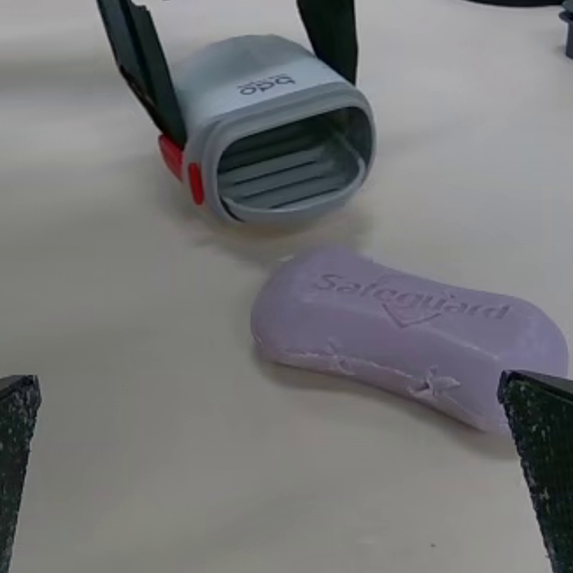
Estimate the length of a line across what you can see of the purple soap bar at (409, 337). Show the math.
Real size ≈ 3.5 cm
Opposite edges: (392, 392), (429, 280)
Size in pixels = √((429 − 392)² + (392 − 280)²) = 118 px
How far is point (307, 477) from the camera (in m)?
0.168
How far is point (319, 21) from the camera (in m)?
0.263
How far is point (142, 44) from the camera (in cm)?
24.4
